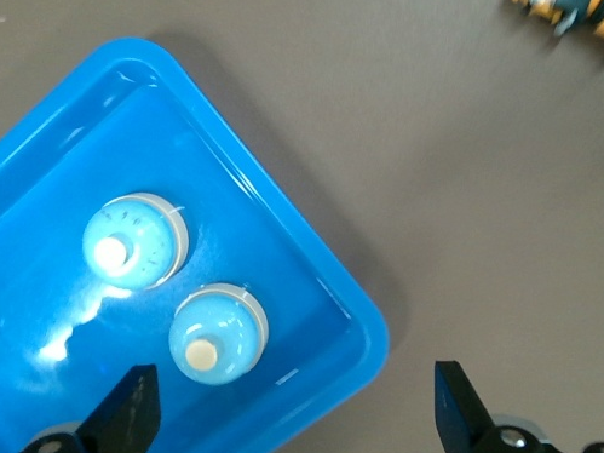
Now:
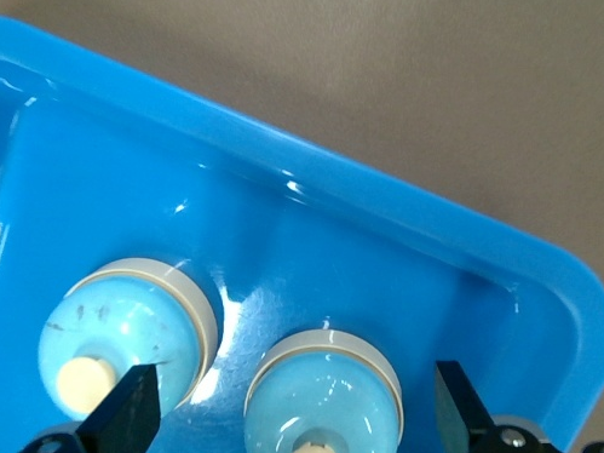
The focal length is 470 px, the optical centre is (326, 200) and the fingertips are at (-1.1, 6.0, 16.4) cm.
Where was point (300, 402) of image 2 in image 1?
[211, 318]
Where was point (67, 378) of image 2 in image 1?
[102, 247]
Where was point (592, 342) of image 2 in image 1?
[369, 361]
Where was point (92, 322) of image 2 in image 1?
[127, 223]
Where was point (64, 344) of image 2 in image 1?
[108, 227]
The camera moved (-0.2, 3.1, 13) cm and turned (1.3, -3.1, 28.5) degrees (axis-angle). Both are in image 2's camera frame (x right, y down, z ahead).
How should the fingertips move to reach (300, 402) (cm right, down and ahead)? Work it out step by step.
Same point in image 1: (211, 318)
Lens distortion: small
Without the rotation = (211, 318) rotated by (-1.3, 3.1, -28.5) degrees = (308, 362)
Disparity in y = 362 - 402 = -40 px
Pixels from centre = 362 - 200 = 162 px
Depth = (focal length * move down - pixels from centre * move ahead) / disparity = (470 * 3.1 - 162 * 13) / (-40) = (1457 - 2106) / (-40) = -649 / (-40) = 16.2 cm
Right of the camera = (x - centre x) * depth / focal length = (300 - 326) * 16.2 / 470 = -0.9 cm
Down from the camera = (y - centre y) * depth / focal length = (402 - 200) * 16.2 / 470 = 7.0 cm
From the fingertips = (right, down, depth) - fingertips = (-0.9, 7.0, 16.2) - (-1.1, 6.0, 16.4) = (0.2, 1.0, -0.2) cm
Between the fingers? maybe
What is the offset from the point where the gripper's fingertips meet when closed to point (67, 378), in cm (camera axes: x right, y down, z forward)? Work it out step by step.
Same point in image 1: (102, 247)
Lens distortion: small
Without the rotation = (102, 247) rotated by (-1.3, 3.1, -28.5) degrees = (181, 350)
Disparity in x = 181 - 67 = 114 px
Pixels from centre = 181 - 326 = -145 px
Depth = (focal length * move right - pixels from centre * move ahead) / disparity = (470 * (-0.2) - (-145) * 13) / 114 = (-94 - (-1885)) / 114 = 1791 / 114 = 15.7 cm
Right of the camera: about -8.8 cm
Down from the camera: about 6.0 cm
From the fingertips = (right, down, depth) - fingertips = (-8.8, 6.0, 15.7) - (-1.1, 6.0, 16.4) = (-7.7, 0.0, -0.7) cm
Between the fingers? no
